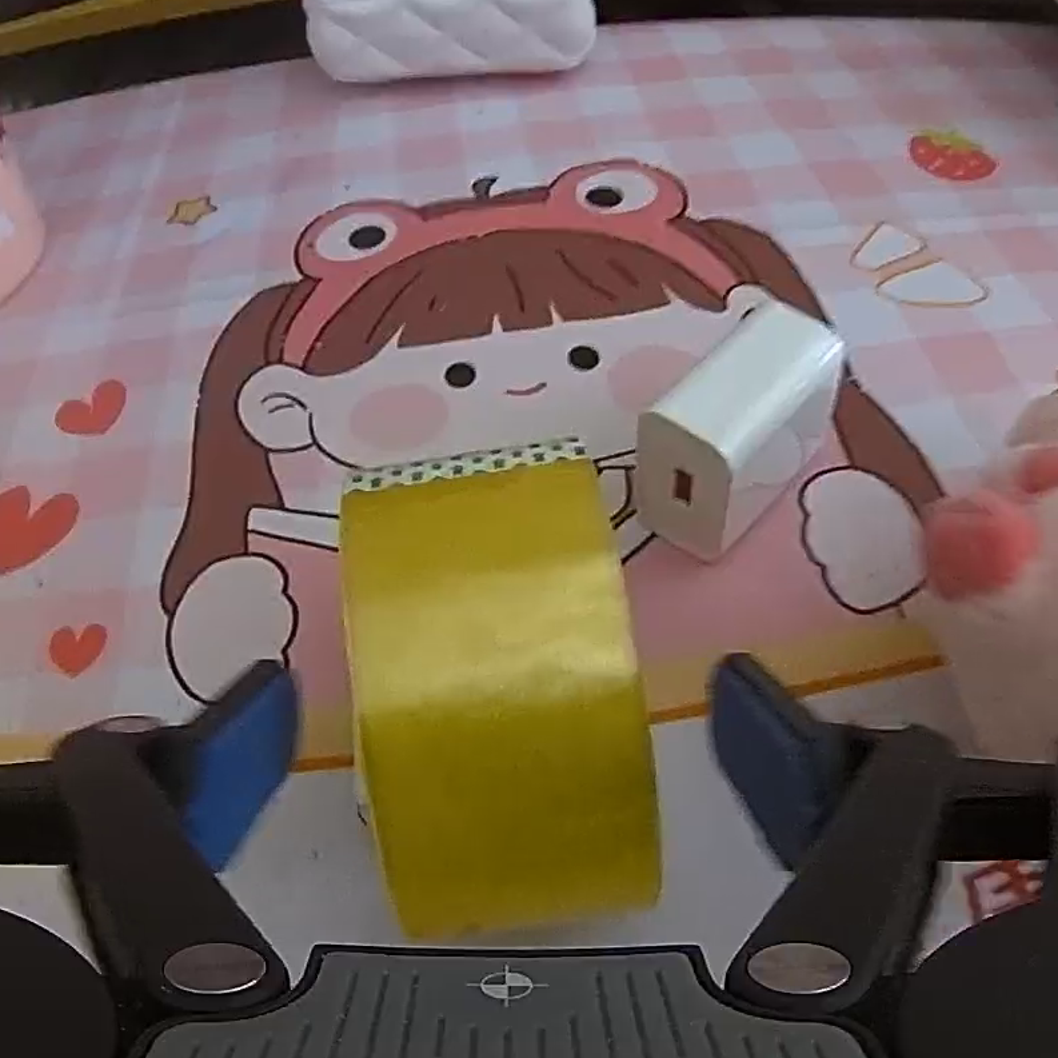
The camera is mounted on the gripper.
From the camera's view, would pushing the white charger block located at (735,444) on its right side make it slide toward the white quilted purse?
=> yes
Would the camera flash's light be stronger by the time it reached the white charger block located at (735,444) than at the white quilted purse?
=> yes
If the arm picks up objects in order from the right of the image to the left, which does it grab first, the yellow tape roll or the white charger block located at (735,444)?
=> the white charger block
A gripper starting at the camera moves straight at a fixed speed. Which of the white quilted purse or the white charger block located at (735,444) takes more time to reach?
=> the white quilted purse
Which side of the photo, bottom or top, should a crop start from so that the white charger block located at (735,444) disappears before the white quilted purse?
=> bottom
